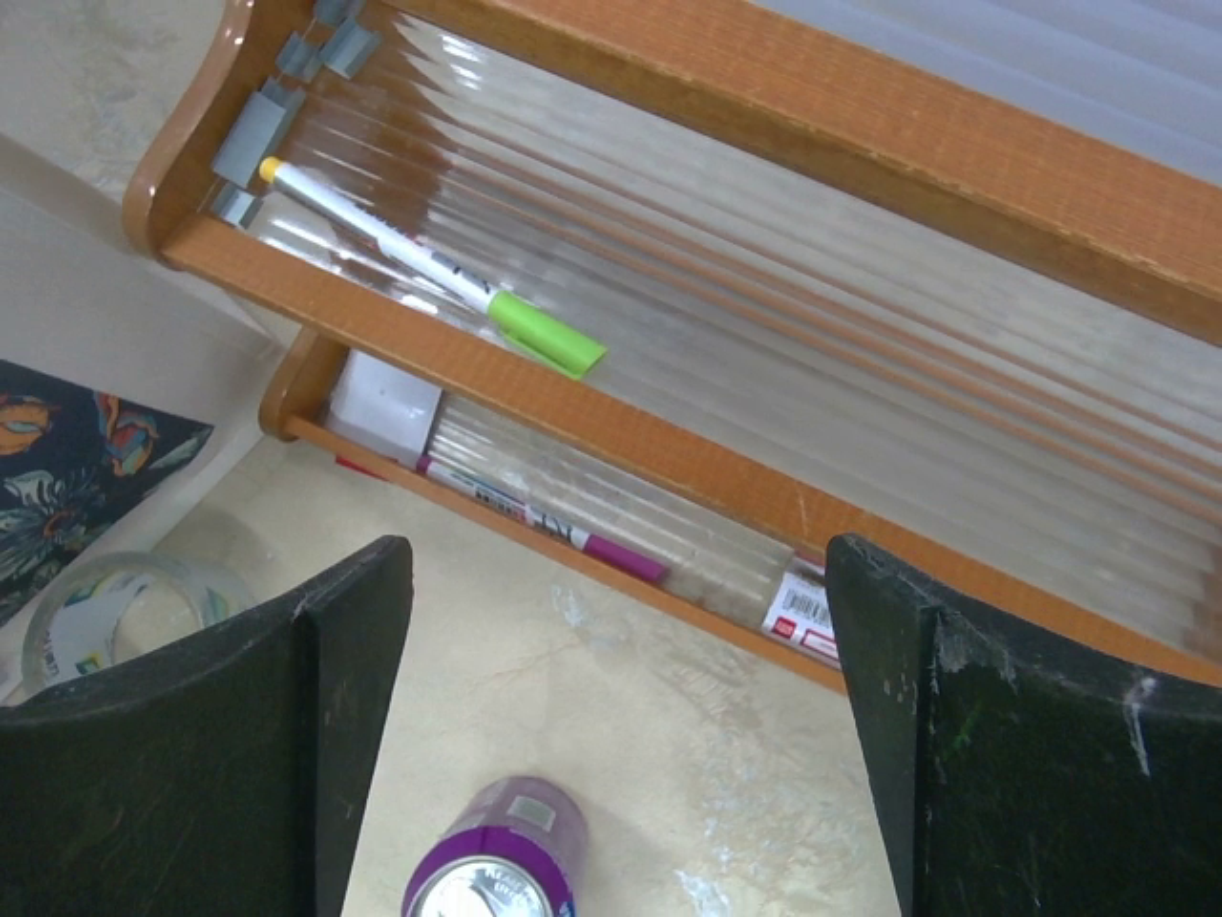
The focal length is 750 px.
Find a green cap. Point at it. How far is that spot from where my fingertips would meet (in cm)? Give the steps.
Where the fingertips would meet: at (617, 548), depth ≈ 15.0 cm
Green cap: at (531, 329), depth ≈ 25.0 cm
Ahead = object depth − fingertip depth = 25.0 − 15.0 = 10.0 cm
Right of the fingertips ≈ -2.9 cm
Down from the fingertips ≈ -6.2 cm
Straight-line distance = √(ahead² + right² + down²) = √(10.0² + (-2.9)² + (-6.2)²) = 12.1 cm
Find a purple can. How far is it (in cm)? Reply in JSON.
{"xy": [510, 858], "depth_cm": 27.4}
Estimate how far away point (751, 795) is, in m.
0.379
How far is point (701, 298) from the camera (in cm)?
42.1
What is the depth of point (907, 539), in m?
0.242
